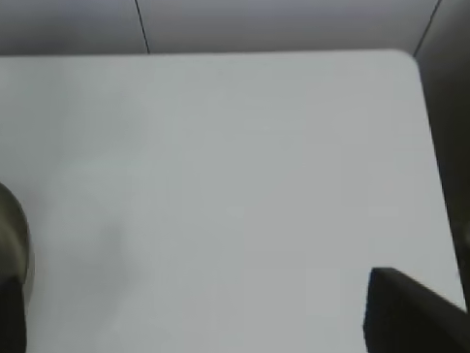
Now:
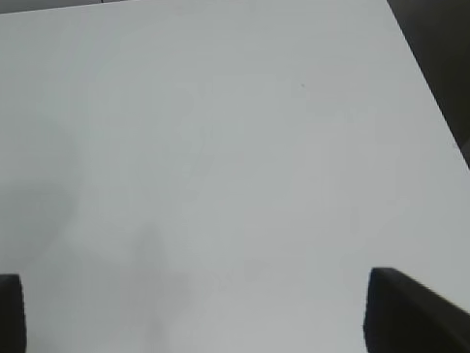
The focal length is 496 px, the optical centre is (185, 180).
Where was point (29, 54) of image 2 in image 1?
[75, 118]
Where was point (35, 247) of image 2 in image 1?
[81, 346]
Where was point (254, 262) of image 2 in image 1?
out of view
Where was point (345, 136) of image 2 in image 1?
[356, 257]
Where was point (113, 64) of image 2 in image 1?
[153, 140]
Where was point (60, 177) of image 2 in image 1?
[103, 272]
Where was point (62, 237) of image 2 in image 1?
[104, 338]
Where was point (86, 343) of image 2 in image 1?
out of view
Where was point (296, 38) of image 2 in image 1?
[326, 129]
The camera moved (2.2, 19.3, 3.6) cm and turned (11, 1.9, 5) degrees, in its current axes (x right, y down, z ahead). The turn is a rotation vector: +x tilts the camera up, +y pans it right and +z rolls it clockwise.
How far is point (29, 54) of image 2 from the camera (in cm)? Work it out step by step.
In image 1: (75, 118)
Lens distortion: small
Corrected for the turn = (75, 118) rotated by (-11, -1.9, -5) degrees = (57, 224)
Parallax in y = 224 - 54 = 170 px
Pixels from centre = 224 - 180 = 44 px
Depth = (focal length * move down - pixels from centre * move ahead) / parallax = (496 * 19.3 - 44 * 3.6) / 170 = (9572.8 - 158.4) / 170 = 9414.4 / 170 = 55.4 cm
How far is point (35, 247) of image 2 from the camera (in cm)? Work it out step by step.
In image 1: (81, 346)
Lens distortion: small
Corrected for the turn = (81, 346) rotated by (-11, -1.9, -5) degrees = (74, 473)
Parallax in y = 473 - 247 = 226 px
Pixels from centre = 473 - 180 = 293 px
Depth = (focal length * move down - pixels from centre * move ahead) / parallax = (496 * 19.3 - 293 * 3.6) / 226 = (9572.8 - 1054.8) / 226 = 8518 / 226 = 37.7 cm
